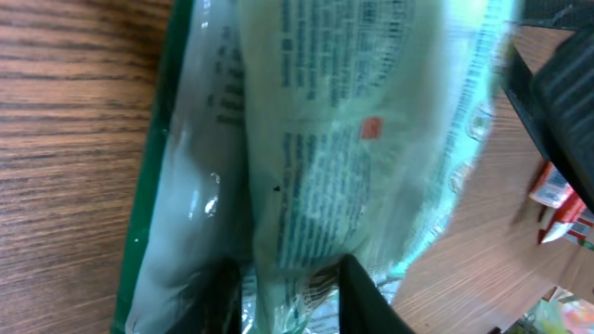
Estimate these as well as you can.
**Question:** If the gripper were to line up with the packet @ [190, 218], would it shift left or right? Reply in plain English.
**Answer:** The side of the gripper that the packet @ [190, 218] is on is the left.

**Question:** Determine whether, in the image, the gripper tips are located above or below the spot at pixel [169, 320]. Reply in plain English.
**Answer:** The gripper tips appear above the spot at pixel [169, 320] in the image.

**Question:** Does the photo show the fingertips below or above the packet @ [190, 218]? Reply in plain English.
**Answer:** The fingertips appear below the packet @ [190, 218] in the photo.

